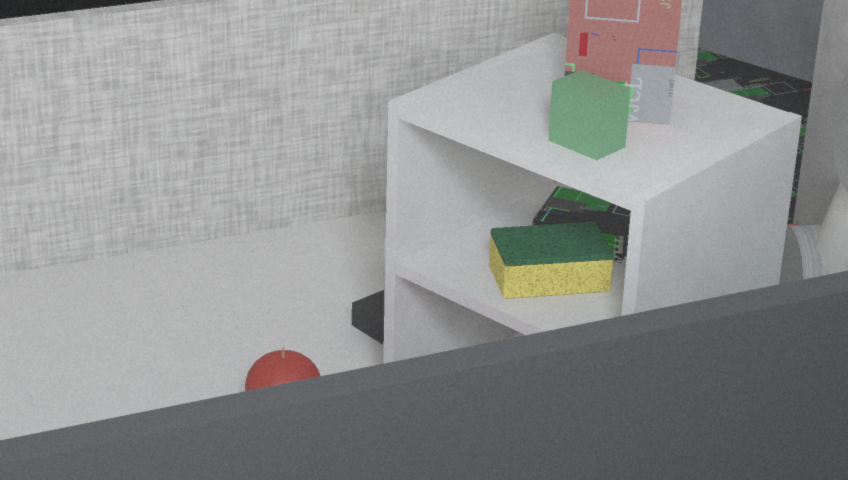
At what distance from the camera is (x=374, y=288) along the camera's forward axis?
6.440 feet

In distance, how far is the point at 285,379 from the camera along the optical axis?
1686 mm

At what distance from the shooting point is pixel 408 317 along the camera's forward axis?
5.590 feet

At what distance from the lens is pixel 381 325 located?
1.85 metres

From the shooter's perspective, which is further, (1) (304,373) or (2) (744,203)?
(1) (304,373)

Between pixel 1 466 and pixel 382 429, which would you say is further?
pixel 382 429

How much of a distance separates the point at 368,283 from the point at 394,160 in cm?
38.0

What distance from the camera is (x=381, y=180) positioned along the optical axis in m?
2.11

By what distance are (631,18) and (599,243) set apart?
21.3 centimetres

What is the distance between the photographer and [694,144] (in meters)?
1.53

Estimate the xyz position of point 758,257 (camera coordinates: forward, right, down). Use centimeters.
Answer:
(161.7, 29.9, 1.6)

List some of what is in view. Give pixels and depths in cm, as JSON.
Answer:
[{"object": "sponge", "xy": [550, 260], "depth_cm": 159.3}]

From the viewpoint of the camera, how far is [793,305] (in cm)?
99.3

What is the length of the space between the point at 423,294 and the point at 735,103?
13.49 inches

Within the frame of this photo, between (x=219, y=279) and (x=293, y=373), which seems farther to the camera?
(x=219, y=279)

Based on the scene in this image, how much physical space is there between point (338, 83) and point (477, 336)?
382 mm

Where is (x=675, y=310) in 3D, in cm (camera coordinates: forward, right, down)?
(98.1, 13.7, 3.8)

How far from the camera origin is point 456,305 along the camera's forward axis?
5.768 feet
